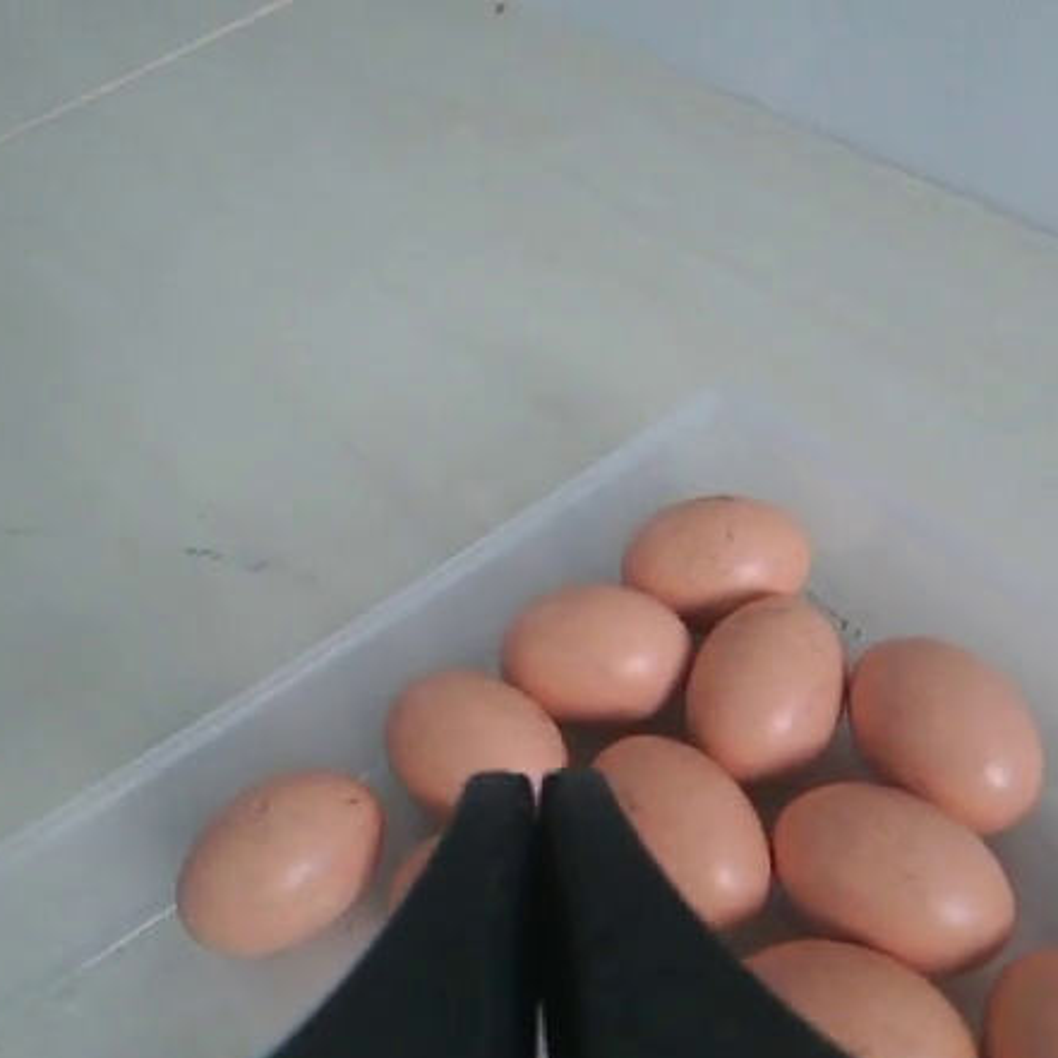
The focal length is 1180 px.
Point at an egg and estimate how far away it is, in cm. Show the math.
Position in the image: (896, 867)
Edges: (865, 944), (924, 802)
Size in pixels = sqrt((924 - 865)^2 + (944 - 802)^2) = 154 px
Actual size: about 3.8 cm
Depth = focal length * actual size / size in pixels = 1180 * 3.8 / 154 = 29.1 cm
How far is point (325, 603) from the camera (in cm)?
42.6
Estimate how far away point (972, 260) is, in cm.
51.4
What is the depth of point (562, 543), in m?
0.364
